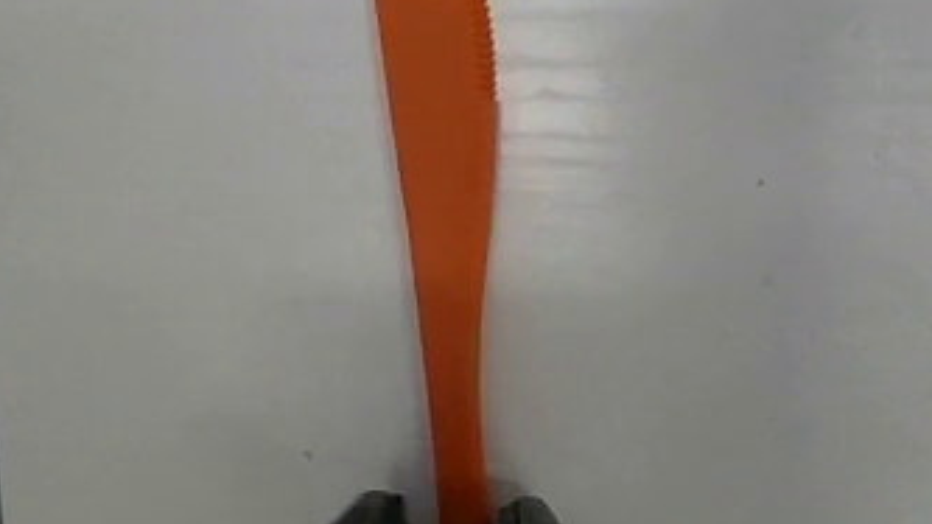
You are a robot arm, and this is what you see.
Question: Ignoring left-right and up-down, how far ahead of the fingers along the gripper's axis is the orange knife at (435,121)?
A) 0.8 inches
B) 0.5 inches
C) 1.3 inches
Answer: C

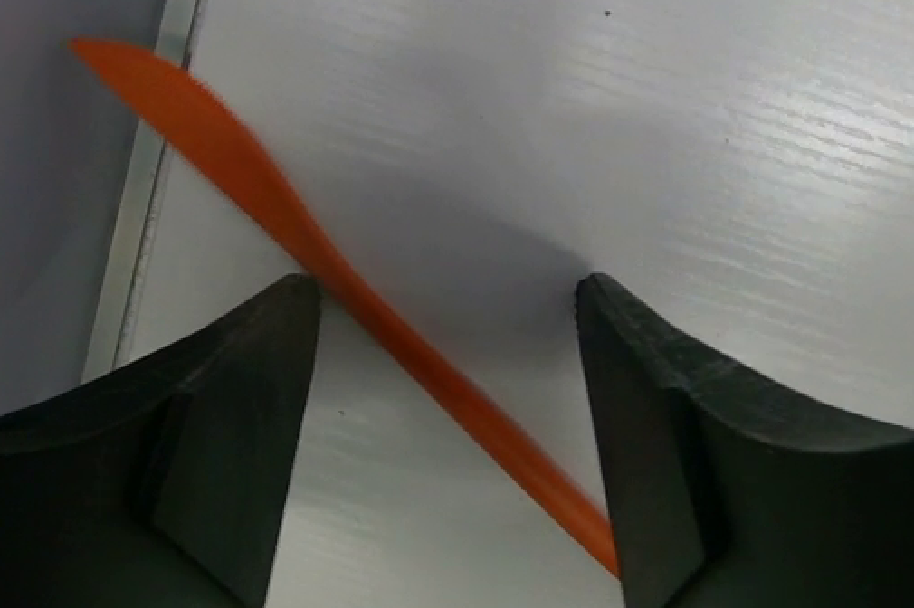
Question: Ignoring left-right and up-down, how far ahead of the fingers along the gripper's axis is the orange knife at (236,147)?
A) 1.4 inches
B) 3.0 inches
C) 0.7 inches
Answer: C

